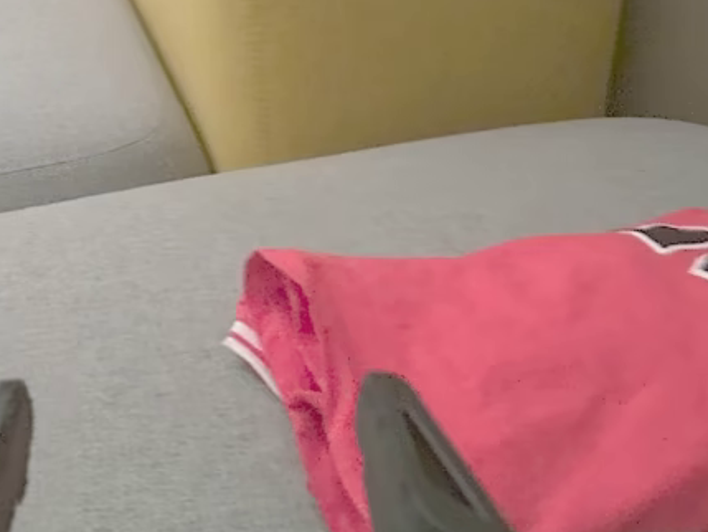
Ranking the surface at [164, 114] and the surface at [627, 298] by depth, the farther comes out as the surface at [164, 114].
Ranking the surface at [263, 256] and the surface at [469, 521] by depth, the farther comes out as the surface at [263, 256].
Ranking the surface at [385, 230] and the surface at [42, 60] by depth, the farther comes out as the surface at [42, 60].
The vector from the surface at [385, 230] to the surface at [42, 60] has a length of 20 inches.
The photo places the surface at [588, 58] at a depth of 27 inches.
